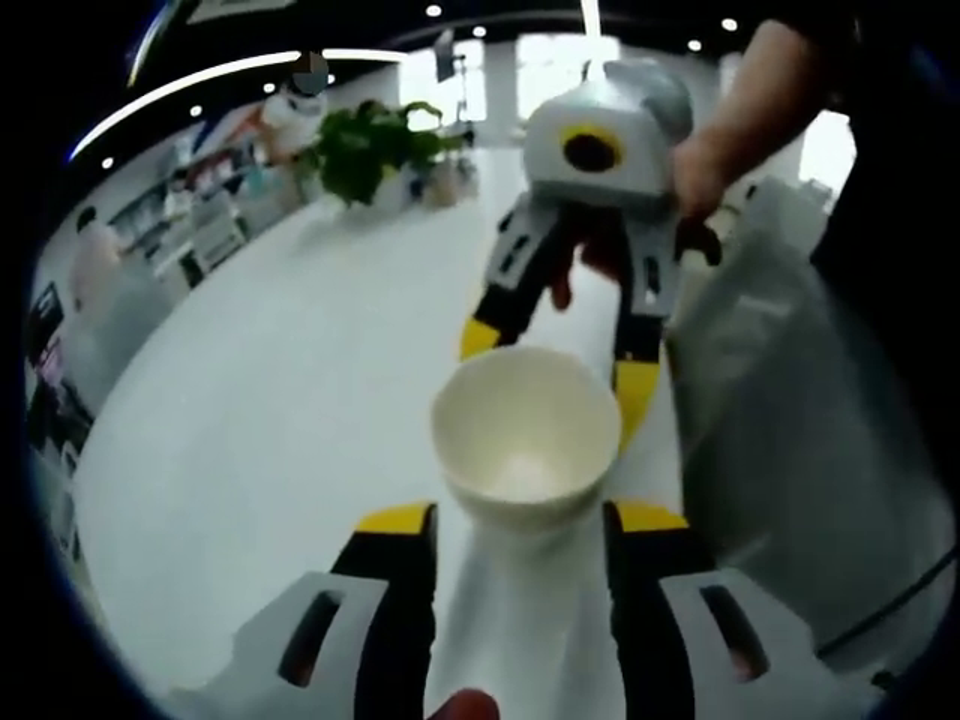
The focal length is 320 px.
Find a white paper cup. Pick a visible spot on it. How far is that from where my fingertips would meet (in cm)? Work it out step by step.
Where the fingertips would meet: pixel (507, 492), depth ≈ 12.4 cm
White paper cup: pixel (525, 419), depth ≈ 13.4 cm
Forward = object depth − fingertip depth = 13.4 − 12.4 = 1.0 cm
Right of the fingertips ≈ 0.8 cm
Down from the fingertips ≈ -2.9 cm
Distance = √(forward² + right² + down²) = √(1.0² + 0.8² + (-2.9)²) = 3.2 cm
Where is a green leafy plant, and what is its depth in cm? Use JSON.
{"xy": [365, 143], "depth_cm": 46.6}
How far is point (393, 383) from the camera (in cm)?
29.0
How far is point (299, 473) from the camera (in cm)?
22.0
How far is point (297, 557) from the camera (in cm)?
16.9
